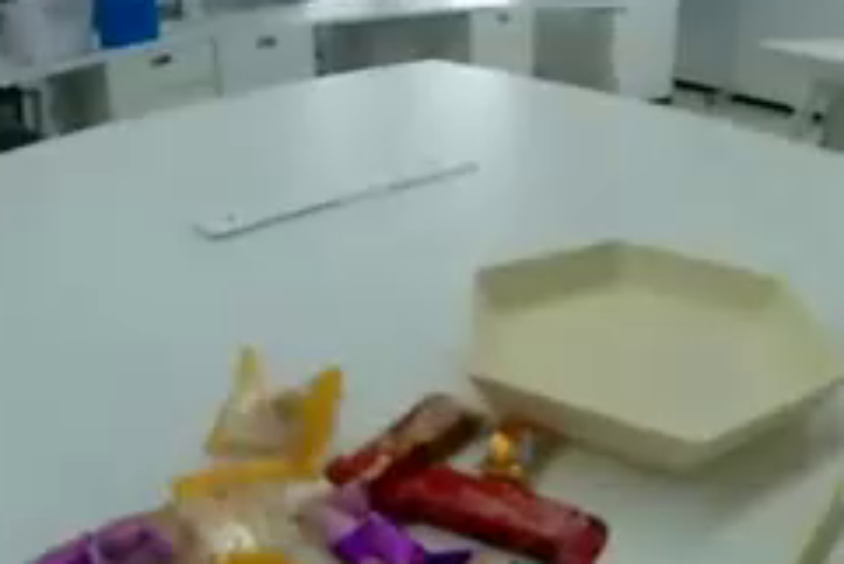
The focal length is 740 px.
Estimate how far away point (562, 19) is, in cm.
423.6
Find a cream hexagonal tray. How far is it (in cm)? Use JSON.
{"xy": [642, 352], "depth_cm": 42.1}
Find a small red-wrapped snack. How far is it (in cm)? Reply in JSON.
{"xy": [488, 509], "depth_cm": 29.2}
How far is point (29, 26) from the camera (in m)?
1.955
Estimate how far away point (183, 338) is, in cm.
43.8
